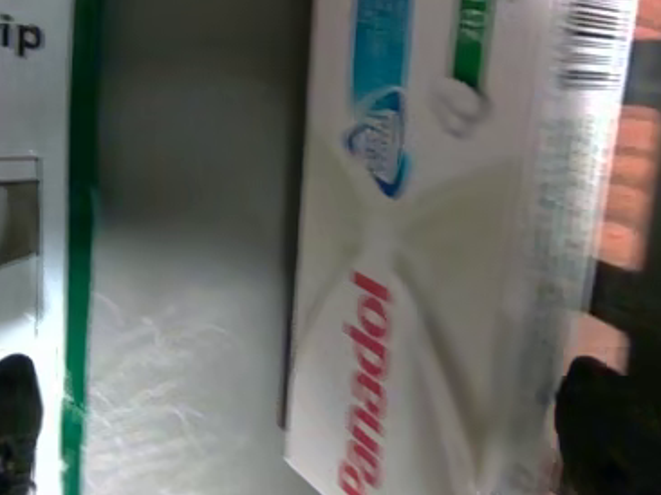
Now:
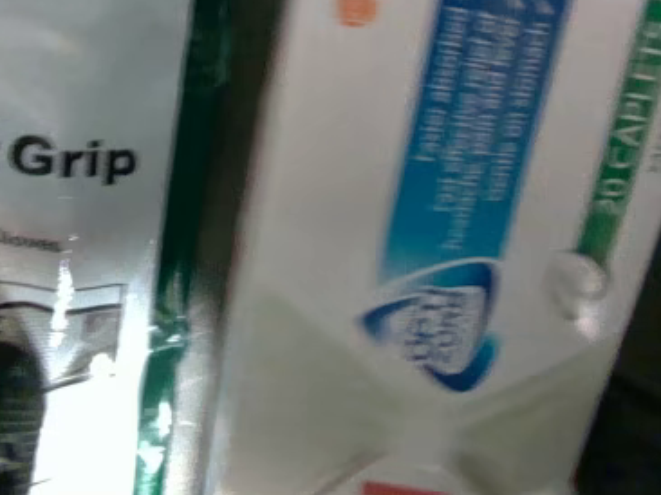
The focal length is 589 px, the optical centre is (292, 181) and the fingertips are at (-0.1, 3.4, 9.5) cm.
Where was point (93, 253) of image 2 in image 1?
[10, 124]
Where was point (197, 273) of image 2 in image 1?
[102, 146]
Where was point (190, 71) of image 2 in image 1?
out of view
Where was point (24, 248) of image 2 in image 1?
out of view
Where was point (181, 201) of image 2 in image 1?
[81, 76]
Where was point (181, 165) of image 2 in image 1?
[78, 42]
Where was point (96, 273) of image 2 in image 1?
[15, 144]
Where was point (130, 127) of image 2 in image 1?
[35, 3]
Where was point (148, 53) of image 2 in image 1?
out of view
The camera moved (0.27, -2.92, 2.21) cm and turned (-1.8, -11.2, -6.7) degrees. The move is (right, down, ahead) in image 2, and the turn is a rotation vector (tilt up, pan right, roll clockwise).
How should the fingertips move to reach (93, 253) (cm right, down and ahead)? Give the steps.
Same point in image 1: (10, 124)
Lens distortion: small
Corrected for the turn = (10, 124) rotated by (1.8, 11.2, 6.7) degrees = (149, 86)
Disparity in y = 86 - 253 = -167 px
Pixels from centre = 86 - 181 = -95 px
Depth = (focal length * move down - pixels from centre * move ahead) / disparity = (589 * (-2.92) - (-95) * 2.21) / (-167) = (-1719.88 - (-209.95)) / (-167) = -1509.93 / (-167) = 9.0 cm
Right of the camera = (x - centre x) * depth / focal length = (93 - 292) * 9.0 / 589 = -3.0 cm
Down from the camera = (y - centre y) * depth / focal length = (253 - 181) * 9.0 / 589 = 1.1 cm
Offset = (right, down, depth) - fingertips = (-3.0, 1.1, 9.0) - (-0.1, 3.4, 9.5) = (-2.9, -2.3, -0.5) cm
Is that point where the fingertips would close? no
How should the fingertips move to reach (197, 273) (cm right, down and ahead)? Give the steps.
Same point in image 1: (102, 146)
Lens distortion: small
Corrected for the turn = (102, 146) rotated by (1.8, 11.2, 6.7) degrees = (229, 115)
Disparity in y = 115 - 273 = -158 px
Pixels from centre = 115 - 181 = -66 px
Depth = (focal length * move down - pixels from centre * move ahead) / disparity = (589 * (-2.92) - (-66) * 2.21) / (-158) = (-1719.88 - (-145.86)) / (-158) = -1574.02 / (-158) = 10.0 cm
Right of the camera = (x - centre x) * depth / focal length = (197 - 292) * 10.0 / 589 = -1.6 cm
Down from the camera = (y - centre y) * depth / focal length = (273 - 181) * 10.0 / 589 = 1.6 cm
Offset = (right, down, depth) - fingertips = (-1.6, 1.6, 10.0) - (-0.1, 3.4, 9.5) = (-1.5, -1.8, 0.5) cm
Is that point where the fingertips would close? maybe
